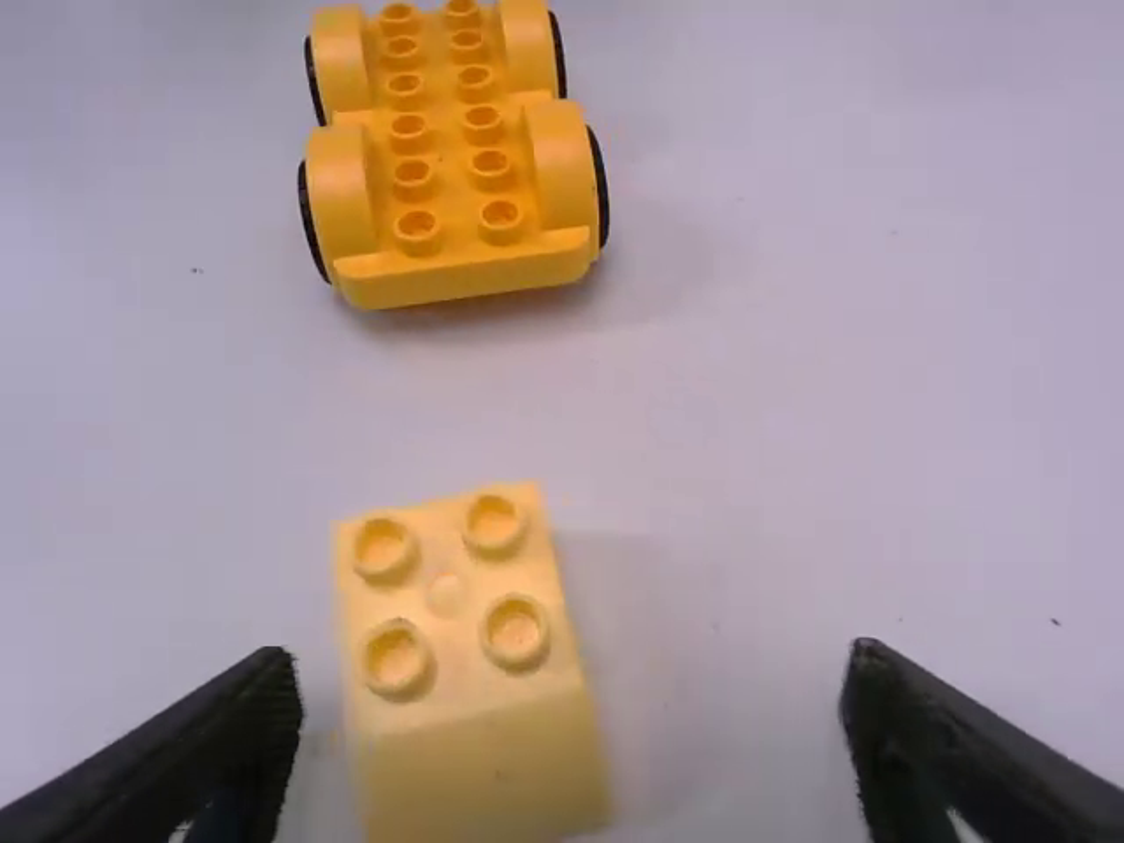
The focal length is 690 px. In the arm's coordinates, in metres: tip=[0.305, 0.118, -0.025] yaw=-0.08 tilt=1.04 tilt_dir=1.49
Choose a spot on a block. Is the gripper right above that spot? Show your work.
Block: at (461, 659)
Spot straight below the gripper: (569, 682)
Offset right in the image ~ -0.014 m
Offset up in the image ~ 0.002 m
Image right, in the arm's axes = (cos(yaw), sin(yaw)) = (cos(-0.08), sin(-0.08)) = (0.997, -0.080)
Image up, in the arm's axes = (-sin(yaw), cos(yaw)) = (0.080, 0.997)
Move = offset right * image right + offset up * image up = -0.014 * (0.997, -0.080) + 0.002 * (0.080, 0.997) = (-0.014, 0.003) m
New position = tip + move = (0.305, 0.118) + (-0.014, 0.003) = (0.291, 0.121) m
Length of the move = sqrt((-0.014)**2 + 0.003**2) = 0.014 m
Lined up (within 0.02 m)? 0.014 < 0.02, so yes
